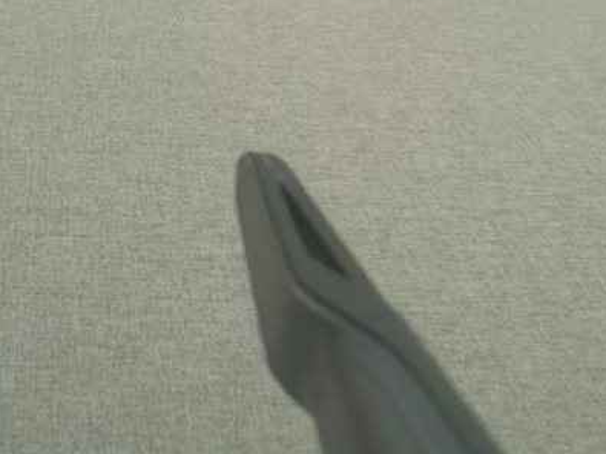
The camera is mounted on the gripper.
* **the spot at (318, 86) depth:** 35.0 cm
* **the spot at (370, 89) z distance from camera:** 35.7 cm
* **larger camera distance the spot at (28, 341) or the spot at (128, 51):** the spot at (128, 51)
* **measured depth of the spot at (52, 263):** 24.0 cm
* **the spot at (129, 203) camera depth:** 26.8 cm
